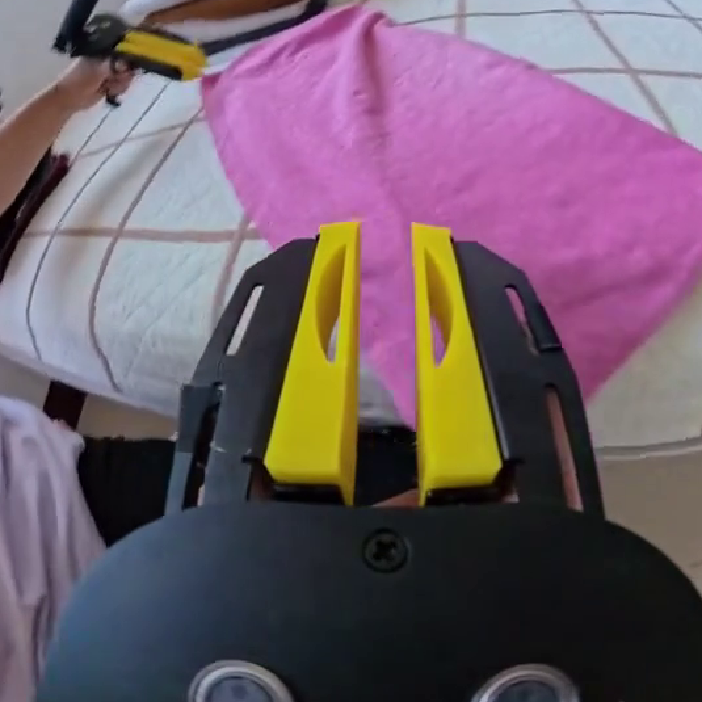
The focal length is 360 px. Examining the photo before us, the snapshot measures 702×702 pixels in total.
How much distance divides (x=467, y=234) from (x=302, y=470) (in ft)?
0.582

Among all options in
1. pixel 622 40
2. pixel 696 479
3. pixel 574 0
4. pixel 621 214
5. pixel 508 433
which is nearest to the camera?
pixel 508 433

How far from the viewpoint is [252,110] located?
324 millimetres

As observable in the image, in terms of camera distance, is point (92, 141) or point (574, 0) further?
point (92, 141)

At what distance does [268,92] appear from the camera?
324mm

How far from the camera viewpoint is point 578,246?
0.169 metres

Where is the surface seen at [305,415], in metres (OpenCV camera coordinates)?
(-0.009, 0.013, 0.073)

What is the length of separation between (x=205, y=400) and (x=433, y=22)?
0.533 m

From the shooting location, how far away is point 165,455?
0.987 feet

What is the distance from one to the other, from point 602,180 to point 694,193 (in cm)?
6.3

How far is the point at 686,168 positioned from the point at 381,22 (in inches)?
14.16

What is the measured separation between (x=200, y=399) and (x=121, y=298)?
310mm

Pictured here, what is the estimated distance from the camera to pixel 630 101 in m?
0.209

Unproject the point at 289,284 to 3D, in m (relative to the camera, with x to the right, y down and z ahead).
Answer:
(-0.016, -0.017, 0.095)

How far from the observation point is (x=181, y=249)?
0.988 ft

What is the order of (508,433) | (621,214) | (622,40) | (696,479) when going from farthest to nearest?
(696,479), (622,40), (621,214), (508,433)

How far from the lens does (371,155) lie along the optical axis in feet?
0.800

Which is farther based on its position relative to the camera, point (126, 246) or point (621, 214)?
point (126, 246)

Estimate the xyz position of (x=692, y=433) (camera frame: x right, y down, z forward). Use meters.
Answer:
(0.235, 0.073, 0.188)

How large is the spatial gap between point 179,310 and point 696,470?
89.7 cm

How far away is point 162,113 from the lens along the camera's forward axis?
46.3 centimetres

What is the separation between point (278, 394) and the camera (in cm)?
7.6

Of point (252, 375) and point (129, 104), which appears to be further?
point (129, 104)
